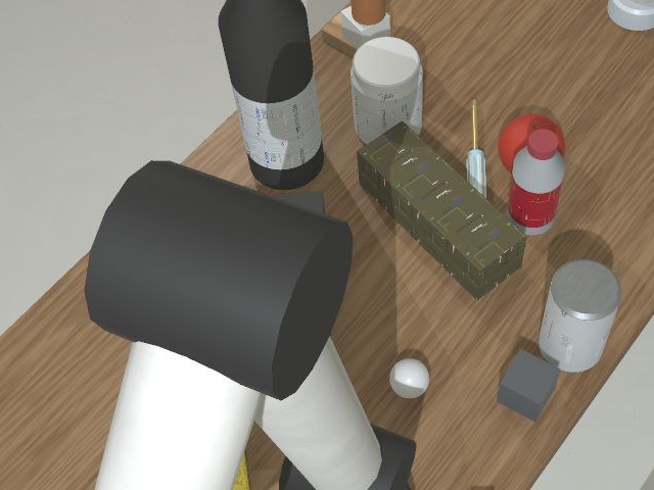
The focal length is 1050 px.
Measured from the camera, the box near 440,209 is 110.1 cm away.
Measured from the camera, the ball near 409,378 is 102.9 cm away.
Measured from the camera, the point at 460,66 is 128.8 cm away.
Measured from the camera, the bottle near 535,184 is 107.2 cm away.
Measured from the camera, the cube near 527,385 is 101.0 cm away.
